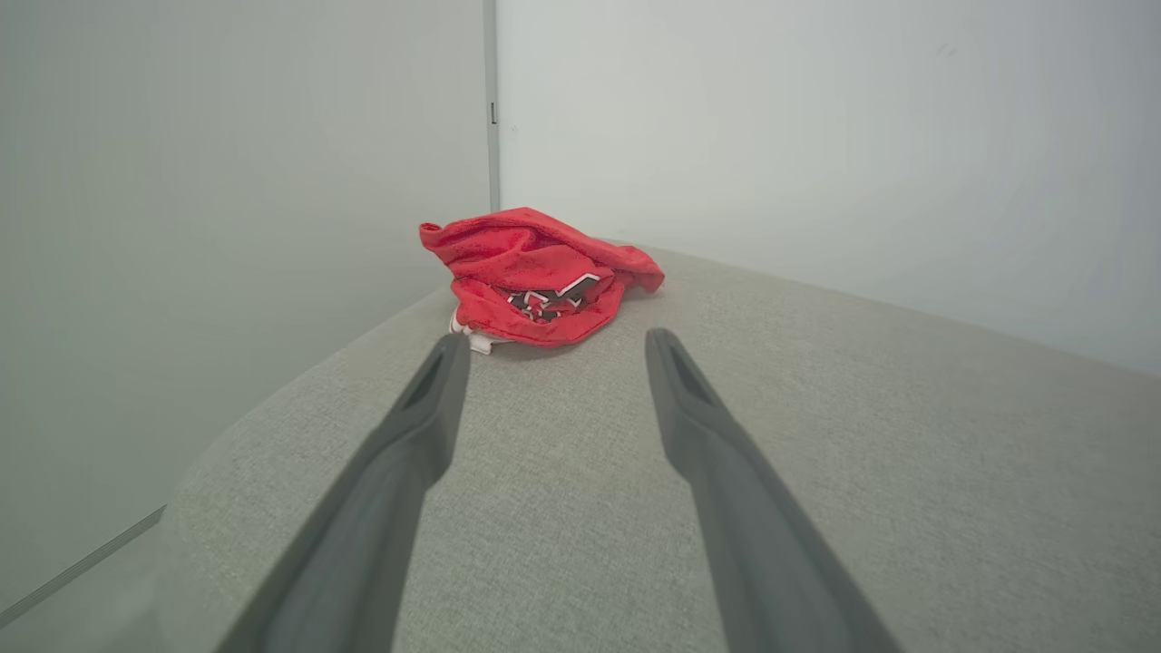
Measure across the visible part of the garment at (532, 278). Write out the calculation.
Actual size ≈ 17.5 cm
Opposite edges: (453, 291), (652, 259)
Apparent size = √((652 − 453)² + (291 − 259)²) = 202 px
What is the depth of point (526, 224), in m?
0.346
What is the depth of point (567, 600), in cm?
19.9
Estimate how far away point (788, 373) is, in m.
0.328
